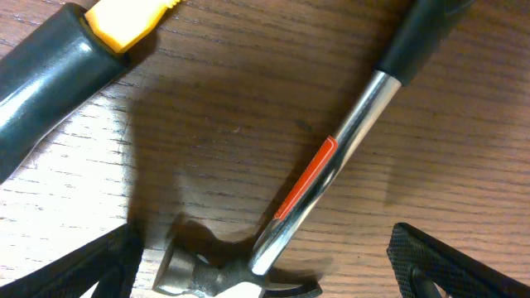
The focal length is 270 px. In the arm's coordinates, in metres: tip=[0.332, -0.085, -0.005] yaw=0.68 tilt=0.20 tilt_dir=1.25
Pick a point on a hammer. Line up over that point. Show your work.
Hammer: pixel (186, 276)
Going straight down, the gripper lands at: (261, 246)
Gap right in the picture ~ -0.027 m
Gap up in the picture ~ -0.011 m
Picture right, in the arm's axes = (cos(yaw), sin(yaw)) = (cos(0.68), sin(0.68)) = (0.778, 0.629)
Picture up, in the arm's axes = (-sin(yaw), cos(yaw)) = (-0.629, 0.778)
Move = gap right * picture right + gap up * picture up = -0.027 * (0.778, 0.629) + (-0.011) * (-0.629, 0.778) = (-0.014, -0.026) m
Target = tip + move = (0.332, -0.085) + (-0.014, -0.026) = (0.318, -0.111) m
Length of the move = sqrt((-0.014)**2 + (-0.026)**2) = 0.030 m
Lined up already (within 0.02 m)? 0.030 >= 0.02, so no
